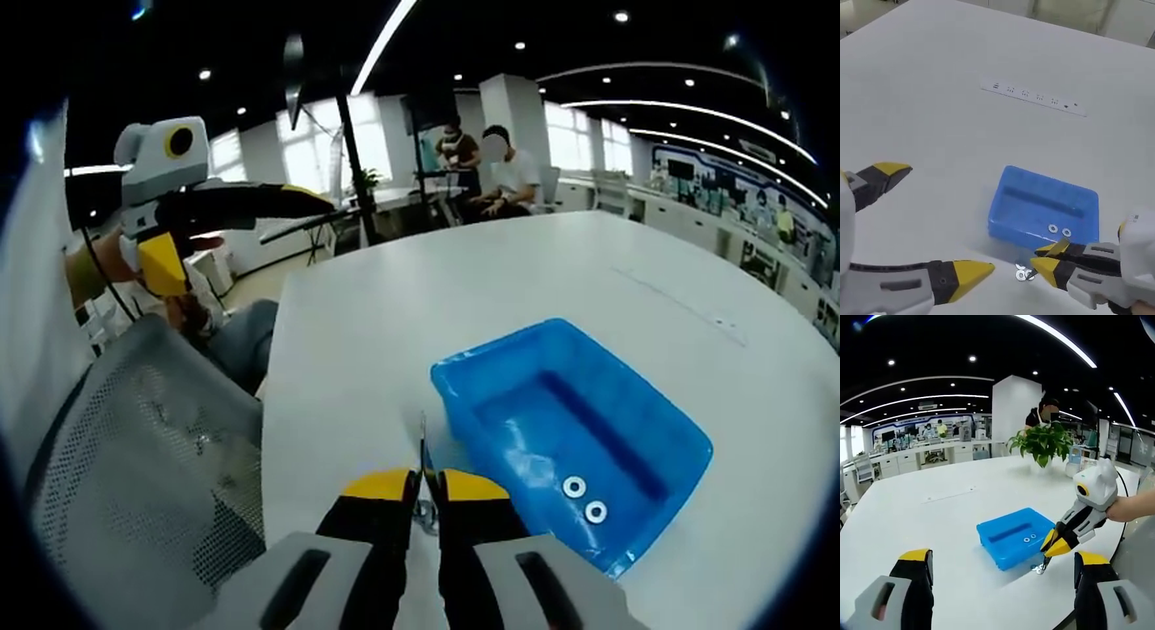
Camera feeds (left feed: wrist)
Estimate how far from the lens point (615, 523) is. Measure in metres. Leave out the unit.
0.109
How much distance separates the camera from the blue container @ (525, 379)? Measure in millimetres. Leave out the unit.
221
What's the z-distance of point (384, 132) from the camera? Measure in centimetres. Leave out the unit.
334.9
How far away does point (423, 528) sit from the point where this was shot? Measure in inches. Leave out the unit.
5.5
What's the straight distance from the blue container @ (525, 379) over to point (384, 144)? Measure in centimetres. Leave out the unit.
439.1
